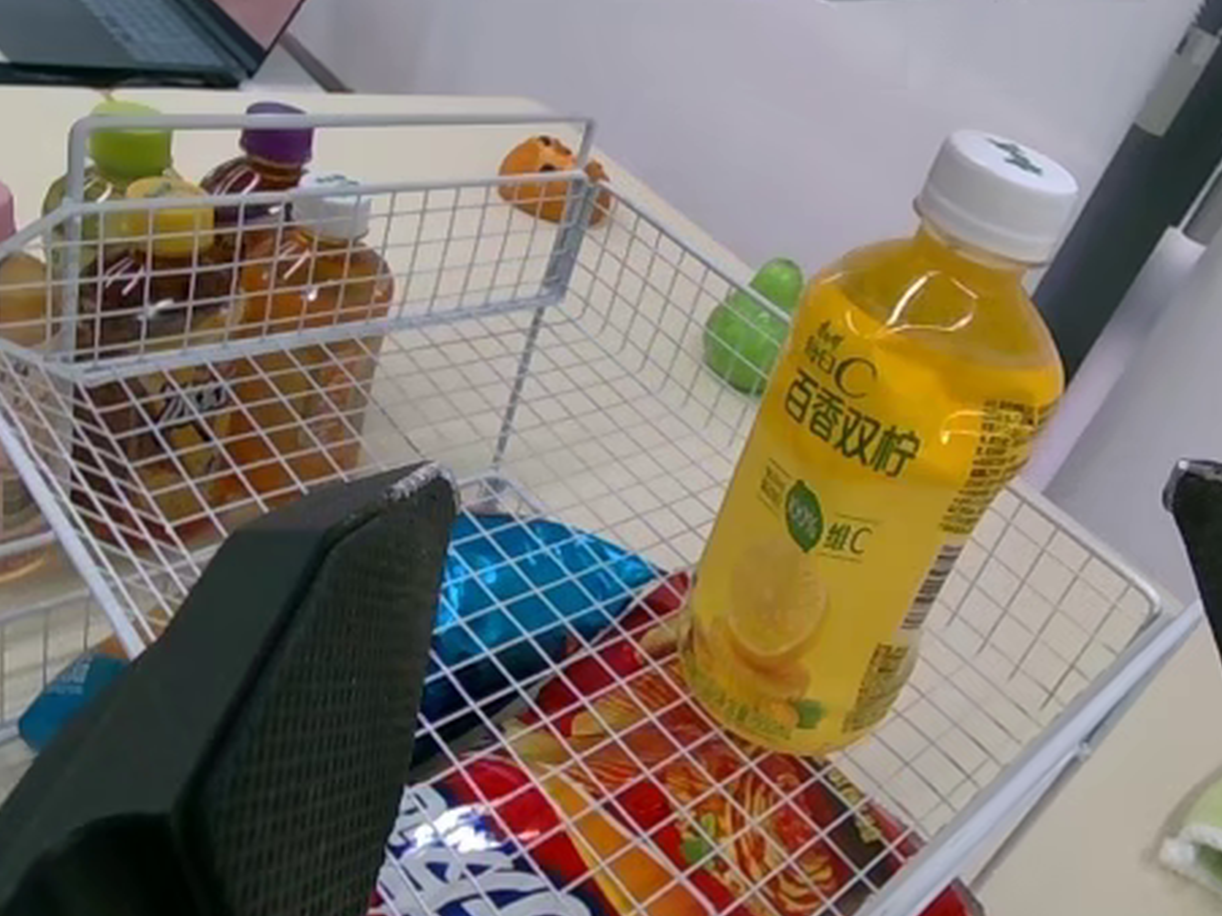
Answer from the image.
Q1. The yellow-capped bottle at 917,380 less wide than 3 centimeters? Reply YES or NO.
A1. NO

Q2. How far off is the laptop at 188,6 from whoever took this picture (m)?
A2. around 1.091 meters

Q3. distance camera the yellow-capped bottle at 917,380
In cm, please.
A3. around 21.3 centimeters

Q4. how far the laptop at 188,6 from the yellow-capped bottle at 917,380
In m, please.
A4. around 1.149 meters

